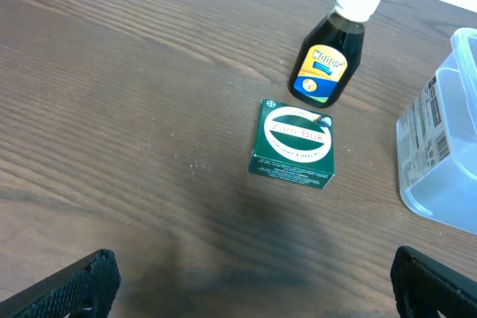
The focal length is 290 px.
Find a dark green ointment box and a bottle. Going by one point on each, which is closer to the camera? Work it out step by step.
Dark green ointment box: at (292, 151), depth: about 22.3 cm
Bottle: at (328, 61), depth: about 25.0 cm
Depths: 22.3 < 25.0
Closer to the camera: dark green ointment box
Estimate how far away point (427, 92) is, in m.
0.240
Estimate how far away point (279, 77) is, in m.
0.304
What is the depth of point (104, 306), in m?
0.088
